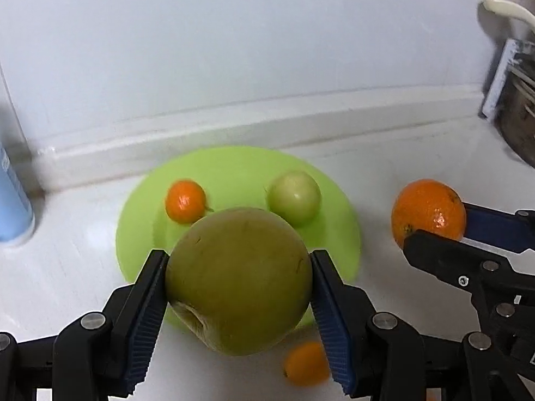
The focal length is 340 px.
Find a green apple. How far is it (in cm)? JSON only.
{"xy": [296, 198], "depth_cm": 28.9}
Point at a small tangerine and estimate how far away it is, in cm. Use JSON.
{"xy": [185, 200], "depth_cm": 28.7}
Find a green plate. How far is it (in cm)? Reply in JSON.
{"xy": [144, 216], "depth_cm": 29.9}
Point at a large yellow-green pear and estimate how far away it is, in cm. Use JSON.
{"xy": [238, 280], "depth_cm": 9.0}
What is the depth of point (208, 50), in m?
0.317
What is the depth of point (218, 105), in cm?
36.2
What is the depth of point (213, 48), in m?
0.317
